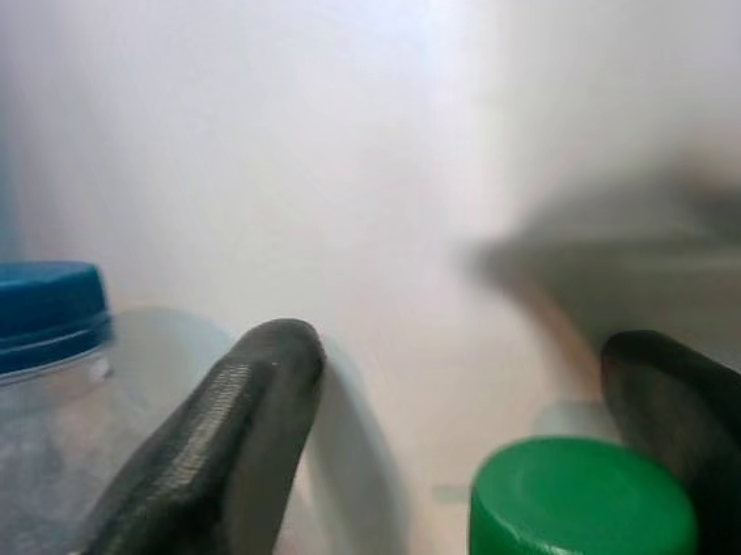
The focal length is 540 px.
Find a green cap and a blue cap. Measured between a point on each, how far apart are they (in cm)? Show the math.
Green cap: pixel (580, 520), depth ≈ 6.1 cm
Blue cap: pixel (54, 304), depth ≈ 7.7 cm
Difference in the image plane ≈ 7.5 cm
Depth difference = 7.7 − 6.1 = 1.6 cm
Distance = √(difference in the image plane² + depth difference²) = √(7.5² + 1.6²) = 7.7 cm
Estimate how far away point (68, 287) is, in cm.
7.7
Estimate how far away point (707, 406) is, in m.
0.074
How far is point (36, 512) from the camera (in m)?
0.077
